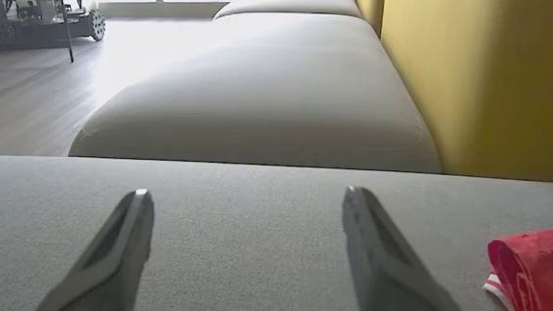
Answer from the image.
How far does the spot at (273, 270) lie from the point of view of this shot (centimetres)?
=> The distance between the lens and the spot at (273, 270) is 33.7 centimetres.
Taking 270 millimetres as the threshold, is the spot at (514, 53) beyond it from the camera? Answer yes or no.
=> yes
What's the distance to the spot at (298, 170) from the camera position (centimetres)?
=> The z-distance from the camera to the spot at (298, 170) is 48.9 centimetres.
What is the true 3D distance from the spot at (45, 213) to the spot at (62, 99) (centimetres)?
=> The real-world distance between the spot at (45, 213) and the spot at (62, 99) is approximately 164.2 centimetres.
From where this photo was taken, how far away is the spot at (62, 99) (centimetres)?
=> The camera is separated from the spot at (62, 99) by 186.8 centimetres.
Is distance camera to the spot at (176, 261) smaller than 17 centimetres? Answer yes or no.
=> no
